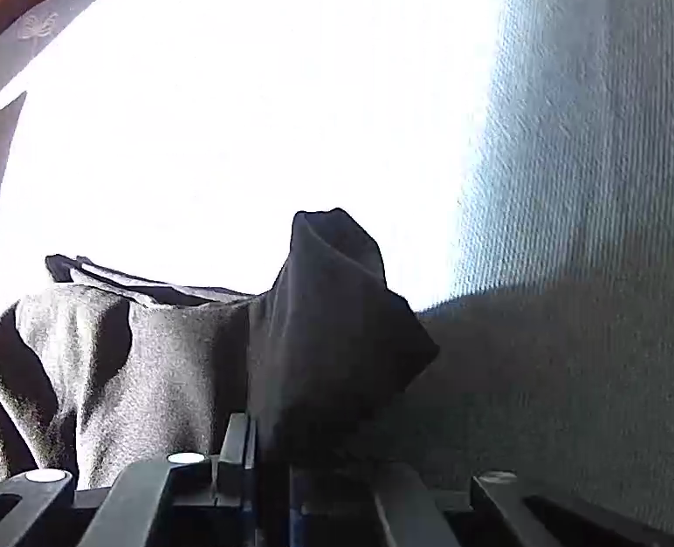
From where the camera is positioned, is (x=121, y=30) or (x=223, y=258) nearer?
(x=223, y=258)

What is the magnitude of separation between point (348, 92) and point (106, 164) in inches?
7.14

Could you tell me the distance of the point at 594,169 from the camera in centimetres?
15.0

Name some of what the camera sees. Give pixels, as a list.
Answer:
- black garment (338, 326)

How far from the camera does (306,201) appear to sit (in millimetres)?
218

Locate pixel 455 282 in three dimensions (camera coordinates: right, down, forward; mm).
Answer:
(31, 2, 170)

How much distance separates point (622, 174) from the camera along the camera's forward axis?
0.14 metres

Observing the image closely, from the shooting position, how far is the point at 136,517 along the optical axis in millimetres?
74

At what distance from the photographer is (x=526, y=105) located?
0.551 feet

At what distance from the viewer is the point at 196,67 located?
297 mm

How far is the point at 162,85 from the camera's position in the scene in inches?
12.48

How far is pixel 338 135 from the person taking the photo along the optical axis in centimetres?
21.6

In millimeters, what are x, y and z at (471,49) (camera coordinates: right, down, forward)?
(41, -67, 185)

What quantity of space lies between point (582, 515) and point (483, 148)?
0.12 meters

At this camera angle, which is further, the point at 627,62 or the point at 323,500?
the point at 627,62

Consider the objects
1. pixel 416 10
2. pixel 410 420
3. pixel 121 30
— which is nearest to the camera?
pixel 410 420

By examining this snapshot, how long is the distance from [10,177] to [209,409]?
0.41 m
